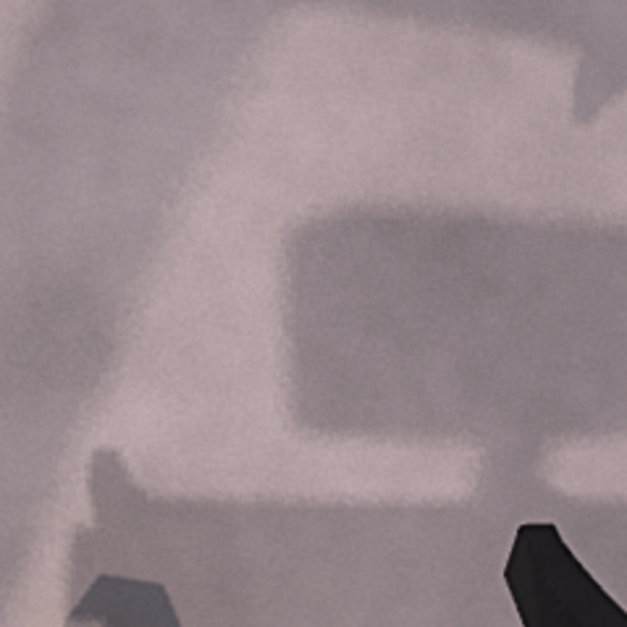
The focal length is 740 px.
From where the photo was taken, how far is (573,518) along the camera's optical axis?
0.167m

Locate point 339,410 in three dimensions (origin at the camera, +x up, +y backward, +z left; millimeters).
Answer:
(-22, -166, -6)

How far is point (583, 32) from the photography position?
178 millimetres

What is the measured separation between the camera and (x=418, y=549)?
165 millimetres

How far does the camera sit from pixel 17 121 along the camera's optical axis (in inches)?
6.57

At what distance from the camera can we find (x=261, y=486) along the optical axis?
16.3 centimetres

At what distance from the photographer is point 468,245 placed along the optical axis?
17.1 centimetres

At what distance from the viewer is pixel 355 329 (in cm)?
16.8

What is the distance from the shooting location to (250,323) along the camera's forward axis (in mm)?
166

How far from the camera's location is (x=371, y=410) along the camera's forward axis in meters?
0.166
